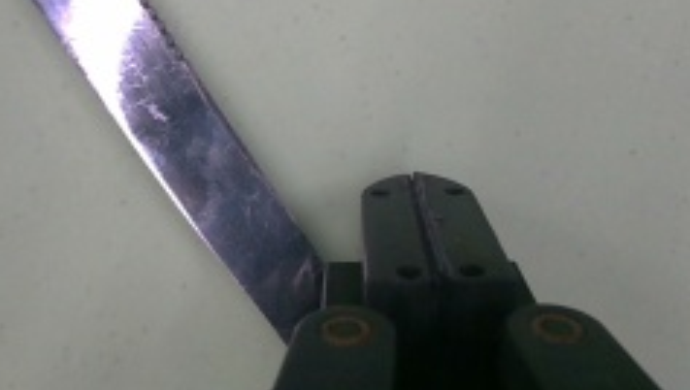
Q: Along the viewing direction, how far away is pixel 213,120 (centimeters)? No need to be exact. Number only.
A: 10
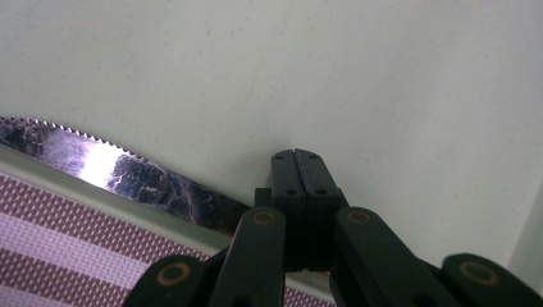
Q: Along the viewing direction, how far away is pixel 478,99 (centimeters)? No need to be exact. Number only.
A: 14
